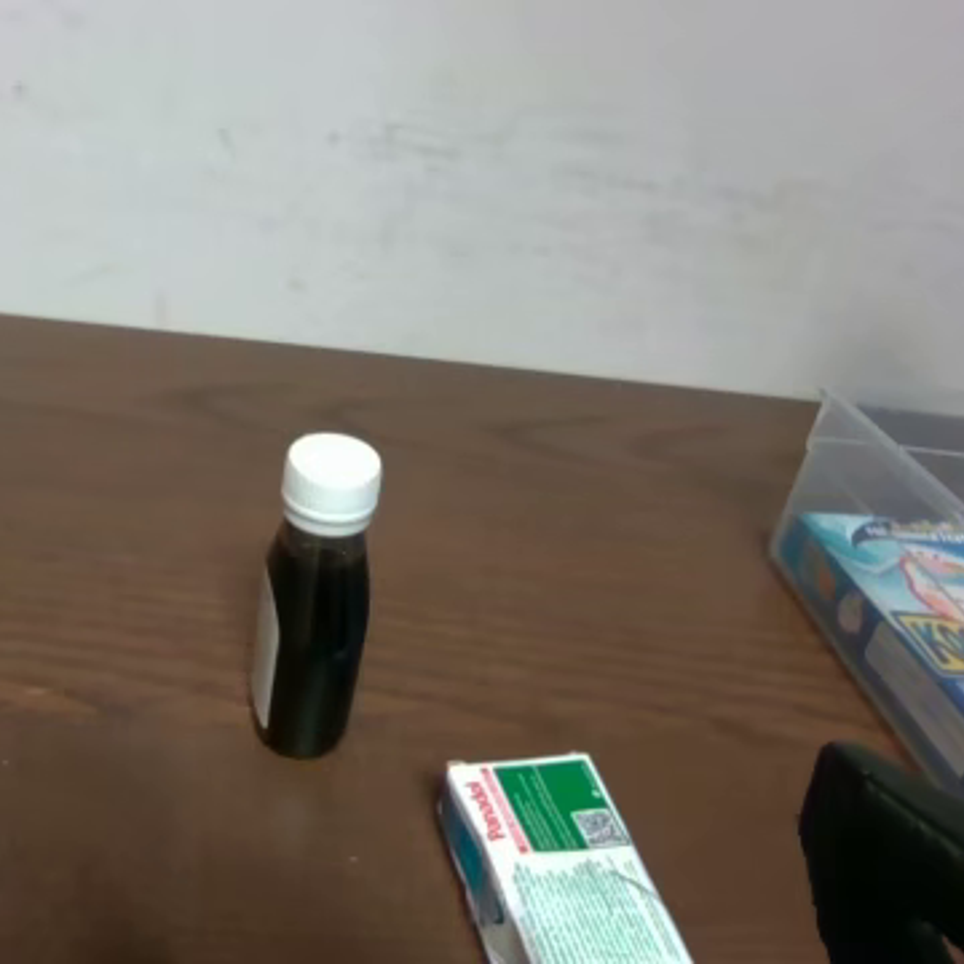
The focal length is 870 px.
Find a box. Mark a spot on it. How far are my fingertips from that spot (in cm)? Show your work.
Where the fingertips would meet: pixel (358, 792), depth ≈ 9.5 cm
Box: pixel (563, 898), depth ≈ 24.2 cm
Ahead = object depth − fingertip depth = 24.2 − 9.5 = 14.7 cm
Right of the fingertips ≈ 5.6 cm
Down from the fingertips ≈ 8.2 cm
Straight-line distance = √(ahead² + right² + down²) = √(14.7² + 5.6² + 8.2²) = 17.7 cm
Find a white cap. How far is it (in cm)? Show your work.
Position in the image: (330, 483)
Opposite edges: (325, 535), (336, 434)
Span in the image = √((336 − 325)² + (535 − 434)²) = 102 px
True span ≈ 3.2 cm
Depth = focal length × true span ÷ span in the image = 870 × 3.2 ÷ 102 = 27.3 cm
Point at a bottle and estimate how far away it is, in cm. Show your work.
Position in the image: (314, 606)
Opposite edges: (264, 589), (368, 602)
Span in the image = √((368 − 264)² + (602 − 589)²) = 105 px
True span ≈ 3.4 cm
Depth = focal length × true span ÷ span in the image = 870 × 3.4 ÷ 105 = 28.2 cm
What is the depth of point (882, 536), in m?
0.40
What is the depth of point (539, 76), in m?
0.54
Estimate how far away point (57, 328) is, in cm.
59.0
